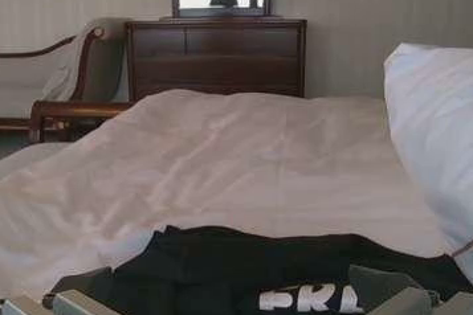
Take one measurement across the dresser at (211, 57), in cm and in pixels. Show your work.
Actual size ≈ 111.2 cm
Edges: (129, 59), (304, 55)
Size in the image = √((304 − 129)² + (59 − 55)²) = 175 px
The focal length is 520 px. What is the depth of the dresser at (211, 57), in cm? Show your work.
Distance = focal length × actual size / size in the image = 520 × 111.2 / 175 = 330.4 cm
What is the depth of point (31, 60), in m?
3.837
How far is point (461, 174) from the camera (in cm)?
51.8
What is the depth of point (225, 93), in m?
3.337
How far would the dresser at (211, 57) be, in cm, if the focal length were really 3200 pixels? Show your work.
Distance = focal length × actual size / size in the image = 3200 × 111.2 / 175 = 2033.4 cm
